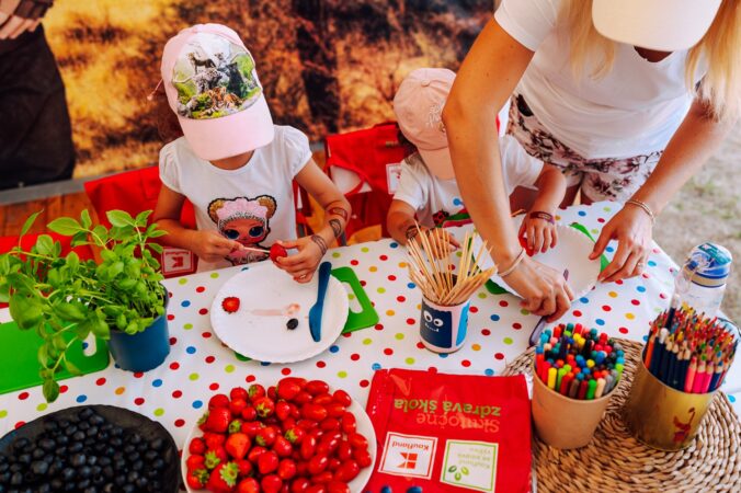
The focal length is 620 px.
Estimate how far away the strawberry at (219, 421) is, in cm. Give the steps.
Edge pixels: (221, 407), (221, 433)
Actual span ~ 4.1 cm
Span in pixels = 433 - 407 = 26 px
Depth = focal length * actual span / span in pixels = 620 * 4.1 / 26 = 97.8 cm
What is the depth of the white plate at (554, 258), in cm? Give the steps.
Edge pixels: (480, 260), (601, 260)
Actual span ~ 27.3 cm
Span in pixels = 601 - 480 = 121 px
Depth = focal length * actual span / span in pixels = 620 * 27.3 / 121 = 139.9 cm
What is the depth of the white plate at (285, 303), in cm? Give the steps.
Edge pixels: (209, 310), (349, 310)
Actual span ~ 28.9 cm
Span in pixels = 349 - 209 = 140 px
Depth = focal length * actual span / span in pixels = 620 * 28.9 / 140 = 128.0 cm
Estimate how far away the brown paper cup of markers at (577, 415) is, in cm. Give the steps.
Edge pixels: (533, 374), (613, 394)
Actual span ~ 13.1 cm
Span in pixels = sqrt((613 - 533)**2 + (394 - 374)**2) = 82 px
Depth = focal length * actual span / span in pixels = 620 * 13.1 / 82 = 99.0 cm
